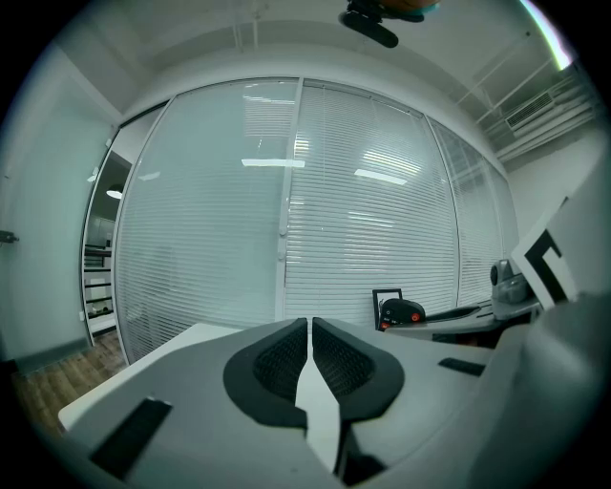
is the spot at pixel <185, 242> further away than 280 millimeters from cam
Return a boolean. True
is the spot at pixel <304, 204> further away than 300 millimeters from cam
Return a boolean. True
is the spot at pixel <380, 191> further away than 1000 millimeters from cam
Return a boolean. False
